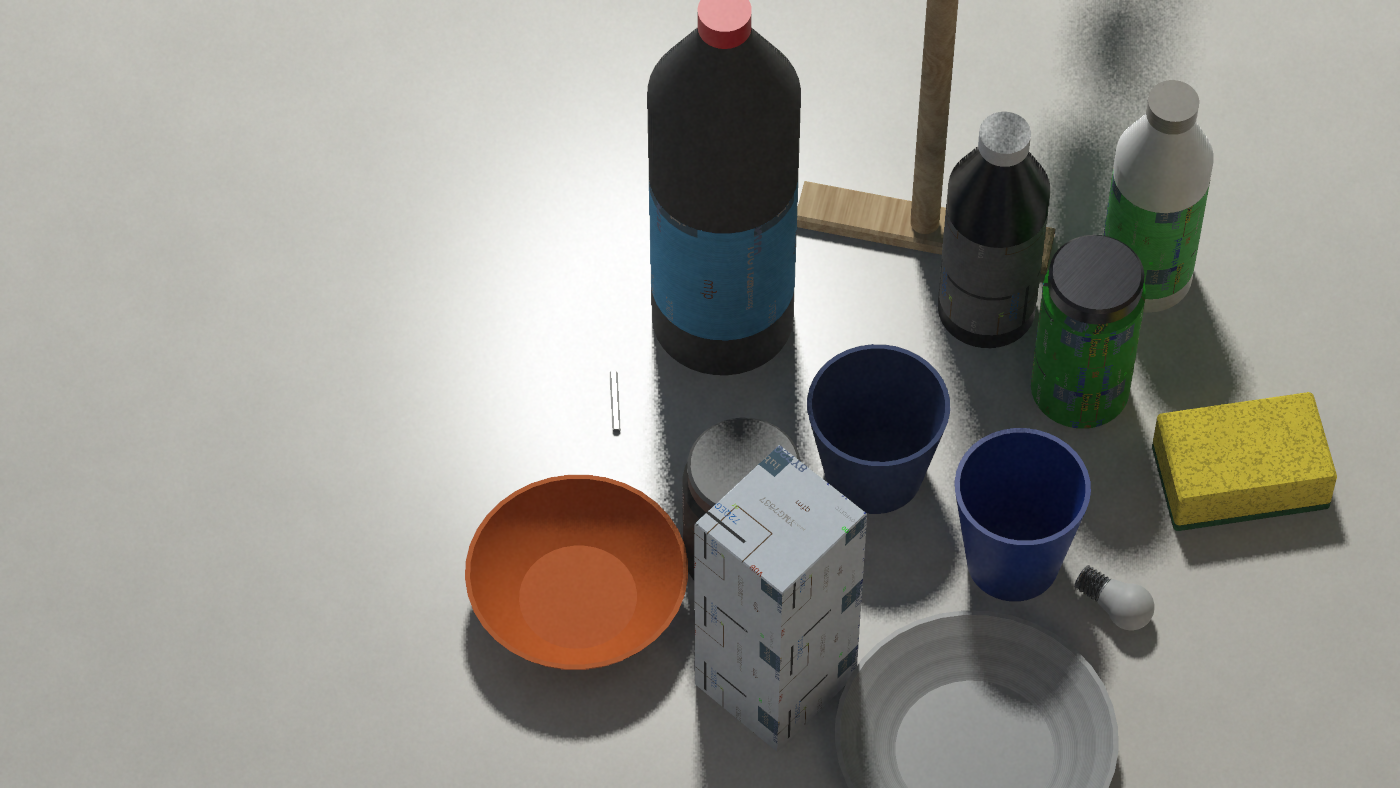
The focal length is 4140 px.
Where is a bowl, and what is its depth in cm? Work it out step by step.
Location: (576, 571)
Opposite edges: (576, 475), (576, 669)
Size in the image = 669 − 475 = 194 px
True size ≈ 12.0 cm
Distance from the camera = focal length × true size / size in the image = 4140 × 12.0 / 194 = 256.1 cm
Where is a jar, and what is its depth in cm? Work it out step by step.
Location: (1088, 331)
Opposite edges: (1038, 324), (1138, 338)
Size in the image = √((1138 − 1038)² + (338 − 324)²) = 101 px
True size ≈ 5.9 cm
Distance from the camera = focal length × true size / size in the image = 4140 × 5.9 / 101 = 241.8 cm
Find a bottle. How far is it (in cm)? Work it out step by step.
Location: (1162, 191)
Opposite edges: (1110, 187), (1205, 203)
Size in the image = √((1205 − 1110)² + (203 − 187)²) = 96 px
True size ≈ 5.7 cm
Distance from the camera = focal length × true size / size in the image = 4140 × 5.7 / 96 = 245.8 cm
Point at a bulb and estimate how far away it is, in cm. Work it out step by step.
Location: (1117, 598)
Opposite edges: (1077, 580), (1151, 617)
Size in the image = √((1151 − 1077)² + (617 − 580)²) = 83 px
True size ≈ 4.9 cm
Distance from the camera = focal length × true size / size in the image = 4140 × 4.9 / 83 = 244.4 cm
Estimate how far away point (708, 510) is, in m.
2.37
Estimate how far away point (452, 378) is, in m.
2.53
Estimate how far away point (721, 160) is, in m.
2.34
